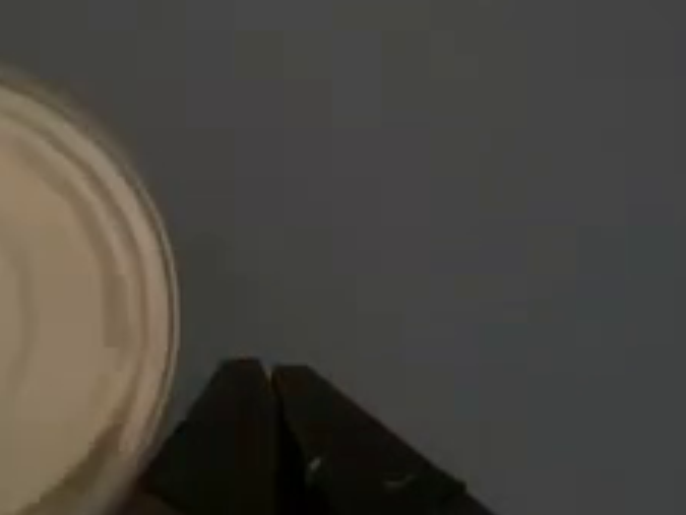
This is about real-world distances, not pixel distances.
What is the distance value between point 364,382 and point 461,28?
0.255ft

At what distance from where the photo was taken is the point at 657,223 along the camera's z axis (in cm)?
20.8

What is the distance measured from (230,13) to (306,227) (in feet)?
0.155

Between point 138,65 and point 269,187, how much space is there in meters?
0.036

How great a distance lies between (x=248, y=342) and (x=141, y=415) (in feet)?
0.127

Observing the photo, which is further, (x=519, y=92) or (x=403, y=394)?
(x=519, y=92)

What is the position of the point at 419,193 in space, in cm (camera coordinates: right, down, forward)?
(1.4, -1.3, 19.8)

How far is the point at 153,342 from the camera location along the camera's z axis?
0.149 metres

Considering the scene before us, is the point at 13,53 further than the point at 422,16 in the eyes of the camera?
No

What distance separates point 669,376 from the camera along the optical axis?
0.199 metres

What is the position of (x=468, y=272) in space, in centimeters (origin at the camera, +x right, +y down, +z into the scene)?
(2.3, 0.3, 19.6)

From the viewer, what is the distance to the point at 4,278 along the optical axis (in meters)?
0.143

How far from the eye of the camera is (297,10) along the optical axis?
20.3cm

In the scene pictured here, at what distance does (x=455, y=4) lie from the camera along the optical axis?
8.34 inches

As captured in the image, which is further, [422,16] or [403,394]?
[422,16]

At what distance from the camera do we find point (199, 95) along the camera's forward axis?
0.193 meters

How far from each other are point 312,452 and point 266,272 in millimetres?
105

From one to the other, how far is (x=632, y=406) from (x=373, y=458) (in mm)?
124

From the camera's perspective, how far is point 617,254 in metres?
0.204

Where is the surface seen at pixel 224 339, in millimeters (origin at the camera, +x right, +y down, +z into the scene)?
(-22, 15, 181)

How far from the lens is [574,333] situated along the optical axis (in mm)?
197
